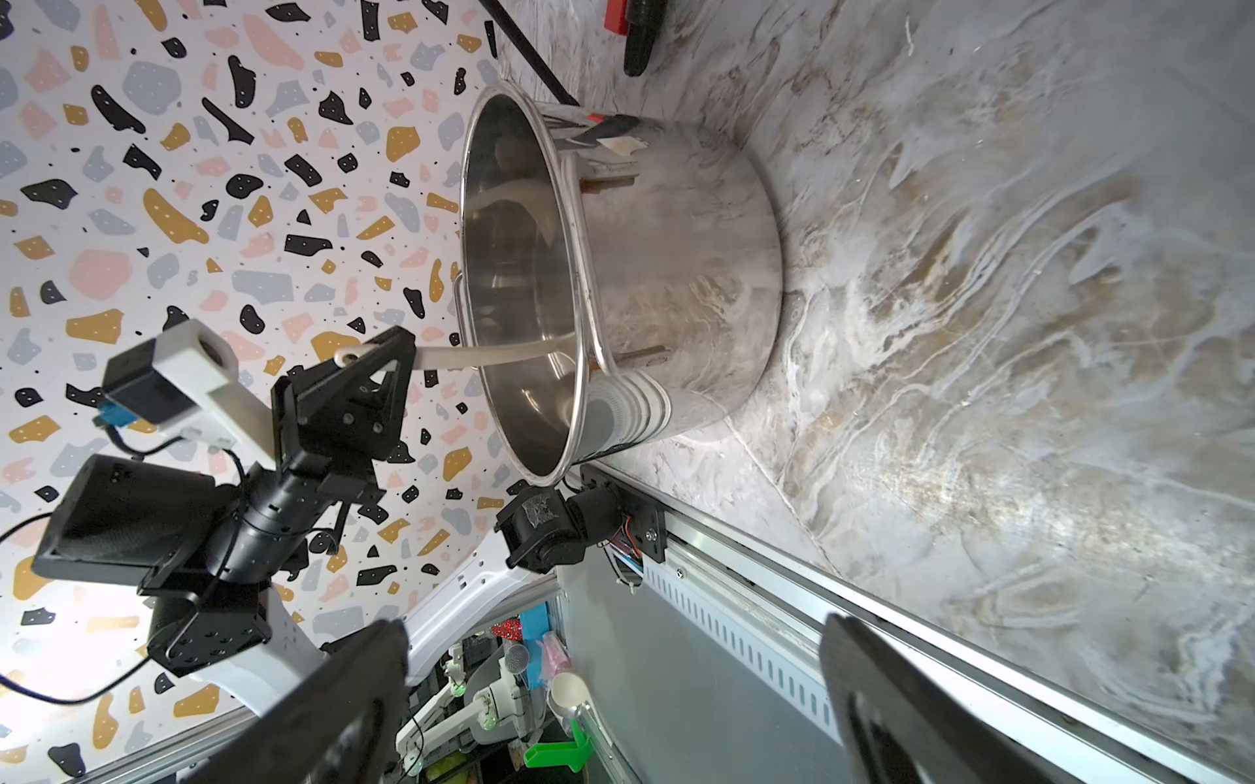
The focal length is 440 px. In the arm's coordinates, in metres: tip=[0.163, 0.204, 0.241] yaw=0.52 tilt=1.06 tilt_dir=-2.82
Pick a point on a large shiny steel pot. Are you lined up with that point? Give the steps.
Large shiny steel pot: at (621, 243)
Going straight down, the gripper lands at: (1050, 432)
Gap right in the picture ≈ -0.151 m
Gap up in the picture ≈ 0.077 m
Picture right, in the arm's axes = (cos(yaw), sin(yaw)) = (cos(0.52), sin(0.52)) = (0.868, 0.497)
Picture up, in the arm's axes = (-sin(yaw), cos(yaw)) = (-0.497, 0.868)
Move = gap right × picture right + gap up × picture up = -0.151 × (0.868, 0.497) + 0.077 × (-0.497, 0.868) = (-0.169, -0.008) m
Goal = tip + move = (0.163, 0.204) + (-0.169, -0.008) = (-0.006, 0.196) m
Length of the move = √((-0.169)² + (-0.008)²) = 0.169 m
Lined up (within 0.02 m)? 0.169 ≥ 0.02, so no
